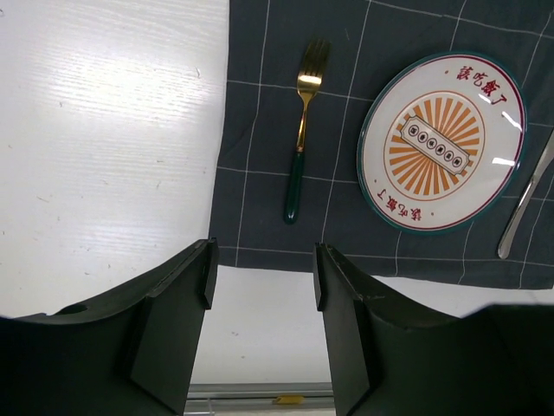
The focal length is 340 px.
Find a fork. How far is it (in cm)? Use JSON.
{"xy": [310, 75], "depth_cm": 33.5}
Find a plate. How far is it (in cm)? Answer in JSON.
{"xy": [441, 143], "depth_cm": 38.3}
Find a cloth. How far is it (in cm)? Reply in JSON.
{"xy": [377, 38], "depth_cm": 33.4}
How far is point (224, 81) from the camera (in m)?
0.333
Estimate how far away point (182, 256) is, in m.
0.126
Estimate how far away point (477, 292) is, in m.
0.473
